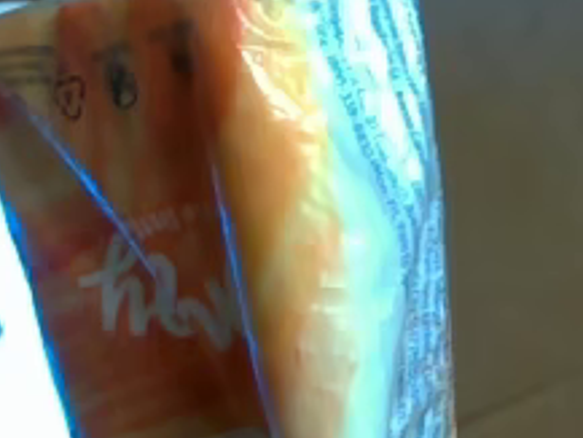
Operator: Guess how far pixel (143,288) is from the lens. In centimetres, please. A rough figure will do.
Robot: 9 cm.
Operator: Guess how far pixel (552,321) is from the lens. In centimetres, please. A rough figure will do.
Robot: 24 cm.
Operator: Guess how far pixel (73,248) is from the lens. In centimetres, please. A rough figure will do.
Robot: 9 cm.
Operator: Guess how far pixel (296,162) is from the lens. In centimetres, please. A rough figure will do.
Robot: 8 cm.
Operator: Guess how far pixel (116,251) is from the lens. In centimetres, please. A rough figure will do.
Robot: 9 cm.
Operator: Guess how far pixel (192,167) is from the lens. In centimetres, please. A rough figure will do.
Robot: 8 cm.
